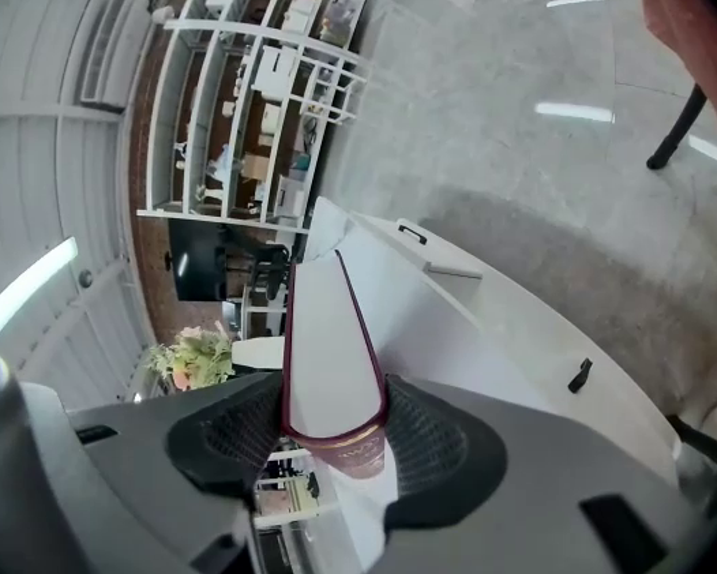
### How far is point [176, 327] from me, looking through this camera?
Somewhere near 115.6 in.

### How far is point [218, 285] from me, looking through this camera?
Somewhere near 97.6 in.

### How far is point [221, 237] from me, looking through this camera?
Somewhere near 74.5 in.

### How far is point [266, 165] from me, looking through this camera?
Somewhere near 70.8 in.

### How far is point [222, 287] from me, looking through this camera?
Somewhere near 99.2 in.

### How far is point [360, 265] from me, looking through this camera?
Somewhere near 14.3 in.

